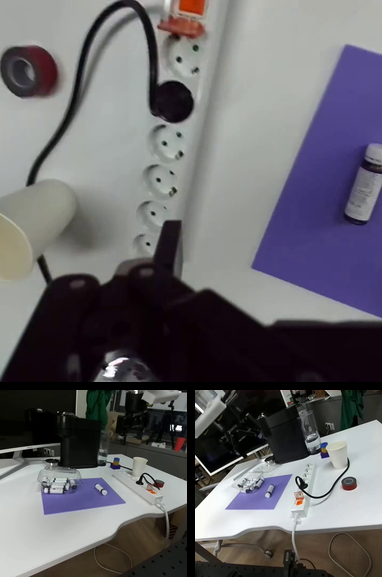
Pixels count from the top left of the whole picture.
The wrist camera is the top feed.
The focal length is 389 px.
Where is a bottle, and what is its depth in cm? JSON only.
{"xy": [364, 189], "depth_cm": 36.3}
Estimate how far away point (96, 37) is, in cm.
38.7
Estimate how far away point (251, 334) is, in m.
0.08
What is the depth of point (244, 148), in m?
0.40
